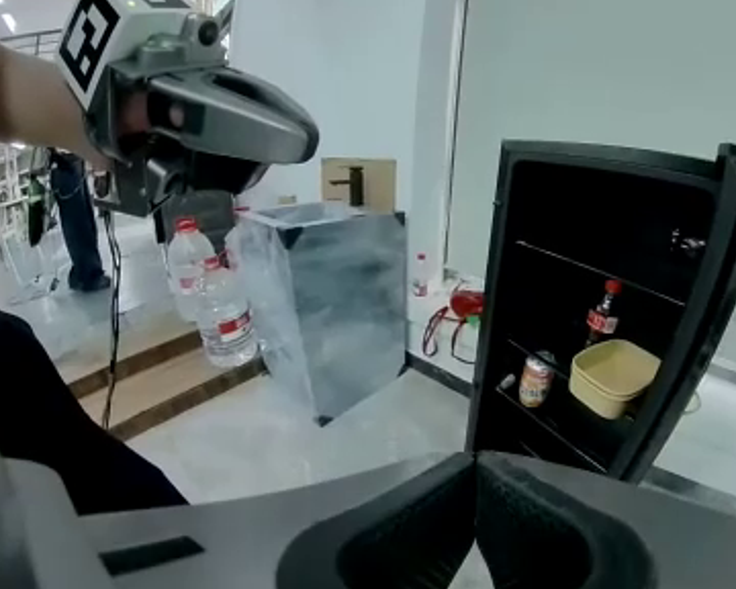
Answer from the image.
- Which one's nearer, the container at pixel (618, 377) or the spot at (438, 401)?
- the container at pixel (618, 377)
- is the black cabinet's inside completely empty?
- no, it has things in it
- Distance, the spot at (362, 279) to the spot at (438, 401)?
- 2.2 feet
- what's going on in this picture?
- a gripper's view of a room shows an open black cabinet with a bottle, a can and a tan container inside, next to a grey stand with a black tap and some big clear water bottles.
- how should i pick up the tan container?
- grip it gently by the rim
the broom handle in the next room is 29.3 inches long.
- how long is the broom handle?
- the broom handle is 29.3 inches long.
